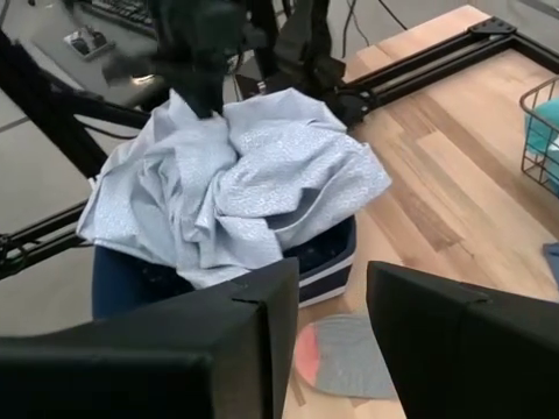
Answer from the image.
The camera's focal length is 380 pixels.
- the spot at pixel (418, 239) z distance from camera (meters): 0.490
- larger camera distance the spot at pixel (28, 206) or the spot at pixel (549, 133): spot at pixel (28, 206)
- measured depth of the spot at pixel (199, 255) (meters): 0.401
- the spot at pixel (183, 57) range from camera (meters): 0.397
- farthest of the spot at pixel (553, 21) and the spot at pixel (118, 90): spot at pixel (553, 21)
- the spot at pixel (28, 206) → the spot at pixel (183, 57) length (meters): 2.152
